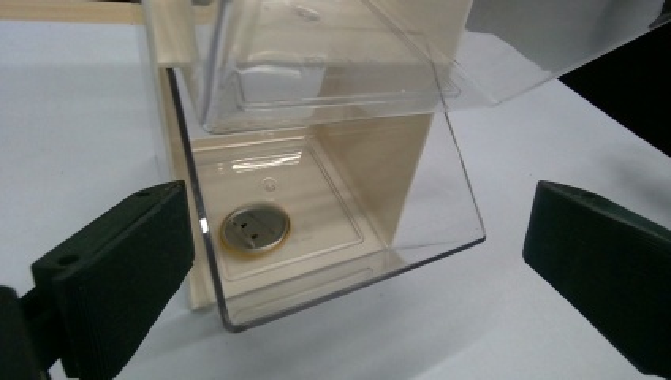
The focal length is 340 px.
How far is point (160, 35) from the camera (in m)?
0.112
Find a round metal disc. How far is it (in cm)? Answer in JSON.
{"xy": [255, 228], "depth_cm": 22.6}
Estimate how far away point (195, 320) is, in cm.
18.4
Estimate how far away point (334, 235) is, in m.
0.240
